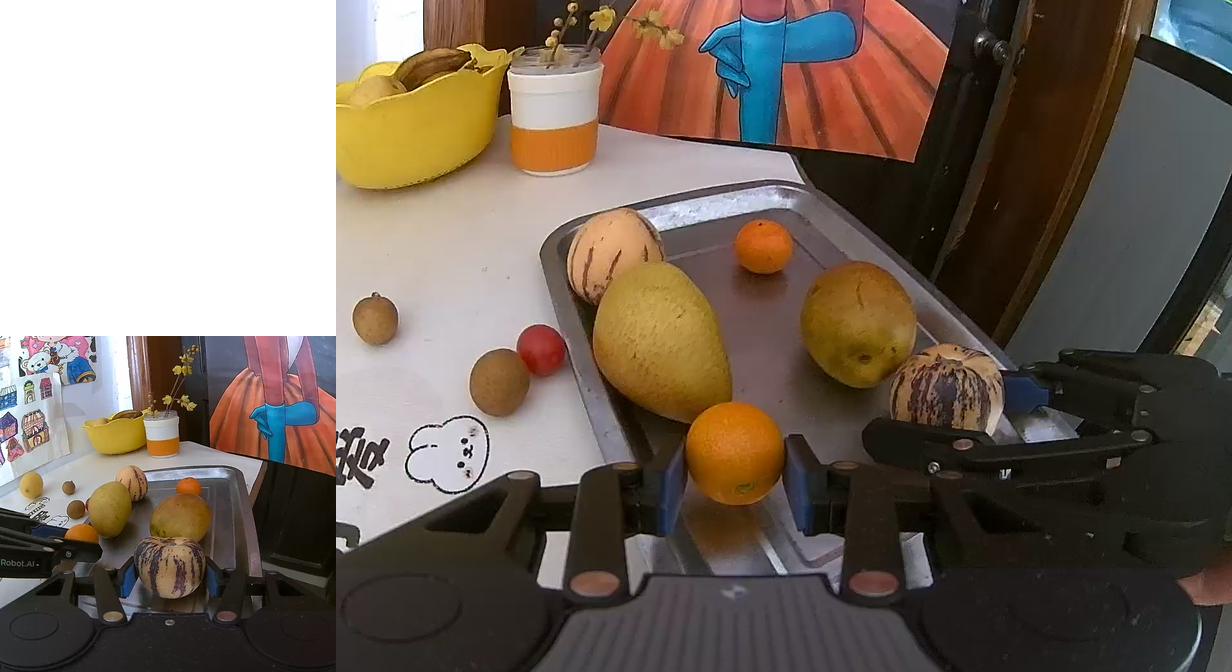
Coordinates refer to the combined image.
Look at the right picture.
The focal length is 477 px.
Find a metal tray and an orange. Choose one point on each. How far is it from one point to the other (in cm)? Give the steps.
Metal tray: pixel (798, 195), depth ≈ 33.8 cm
Orange: pixel (734, 452), depth ≈ 13.8 cm
Gap in the image plane ≈ 14.3 cm
Depth gap = 33.8 − 13.8 = 20.0 cm
Total distance = √(gap in the image plane² + depth gap²) = √(14.3² + 20.0²) = 24.6 cm
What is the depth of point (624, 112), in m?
0.676
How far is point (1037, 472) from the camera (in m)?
0.112
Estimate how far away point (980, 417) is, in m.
0.160
